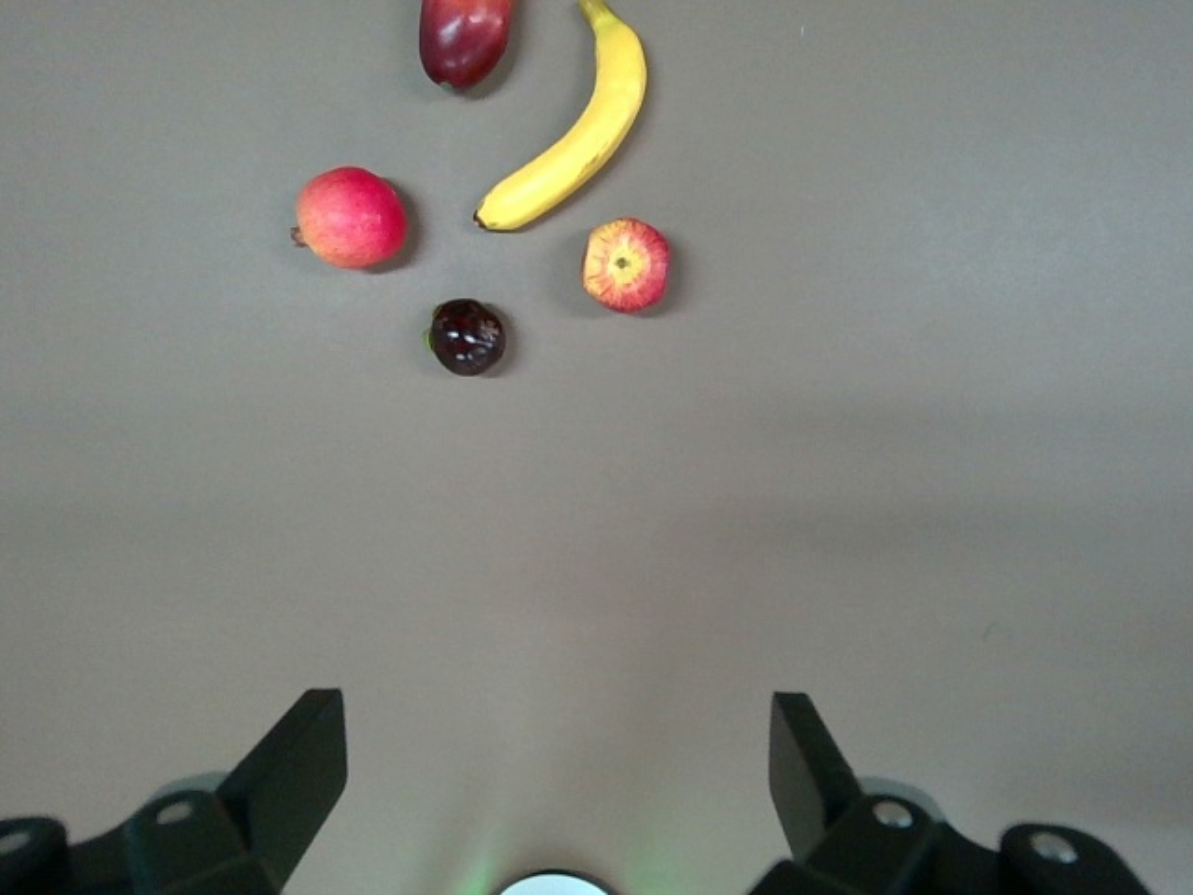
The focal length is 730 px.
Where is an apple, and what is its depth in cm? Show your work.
Pixel: (627, 256)
Edges: (618, 309), (633, 219)
Apparent size = √((633 − 618)² + (309 − 219)²) = 91 px
True size ≈ 6.6 cm
Distance from the camera = focal length × true size / apparent size = 730 × 6.6 / 91 = 52.9 cm
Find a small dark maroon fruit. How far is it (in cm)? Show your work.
Pixel: (466, 336)
Edges: (437, 308), (492, 363)
Apparent size = √((492 − 437)² + (363 − 308)²) = 78 px
True size ≈ 6.1 cm
Distance from the camera = focal length × true size / apparent size = 730 × 6.1 / 78 = 57.1 cm
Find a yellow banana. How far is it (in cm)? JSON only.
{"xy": [545, 181], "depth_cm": 54.8}
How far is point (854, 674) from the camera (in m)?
0.650
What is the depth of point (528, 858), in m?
0.705
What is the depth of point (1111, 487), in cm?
60.6
